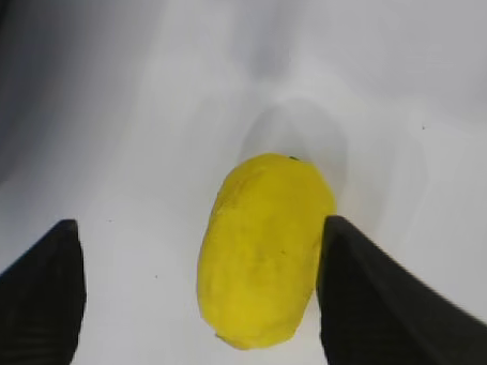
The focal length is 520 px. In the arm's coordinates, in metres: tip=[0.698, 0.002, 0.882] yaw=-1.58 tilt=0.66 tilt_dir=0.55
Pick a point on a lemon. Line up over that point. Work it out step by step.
Lemon: at (264, 249)
Spot straight below the gripper: (257, 239)
Offset right in the image ≈ 0.002 m
Offset up in the image ≈ -0.003 m
Image right, in the arm's axes = (cos(yaw), sin(yaw)) = (cos(-1.58), sin(-1.58)) = (-0.009, -1.000)
Image up, in the arm's axes = (-sin(yaw), cos(yaw)) = (1.000, -0.009)
Move = offset right × image right + offset up × image up = 0.002 × (-0.009, -1.000) + (-0.003) × (1.000, -0.009) = (-0.003, -0.002) m
Goal = tip + move = (0.698, 0.002) + (-0.003, -0.002) = (0.695, 0.000) m
Length of the move = √((-0.003)² + (-0.002)²) = 0.004 m
Already lined up (within 0.02 m)? 0.004 < 0.02, so yes
